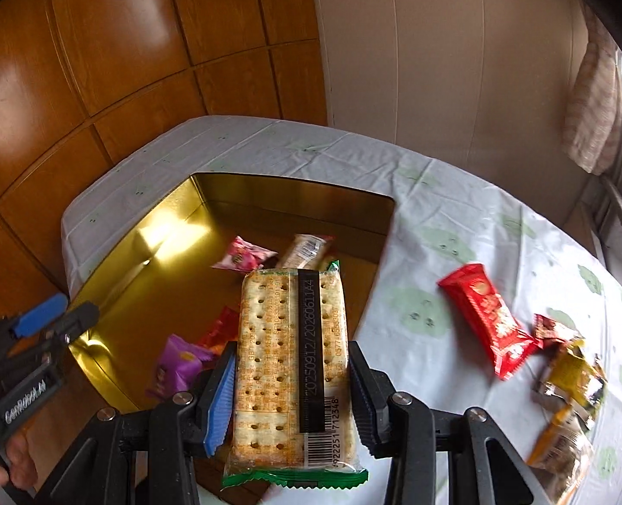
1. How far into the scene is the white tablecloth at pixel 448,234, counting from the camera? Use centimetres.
Maybe 27.7 centimetres.
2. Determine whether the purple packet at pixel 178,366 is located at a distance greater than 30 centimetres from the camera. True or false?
false
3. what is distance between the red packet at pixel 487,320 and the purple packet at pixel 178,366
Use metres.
It comes to 0.257 metres.
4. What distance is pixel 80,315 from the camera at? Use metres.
It's 0.121 metres away.
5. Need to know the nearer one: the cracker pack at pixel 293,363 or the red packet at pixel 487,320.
Going with the cracker pack.
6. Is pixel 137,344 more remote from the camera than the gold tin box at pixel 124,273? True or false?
false
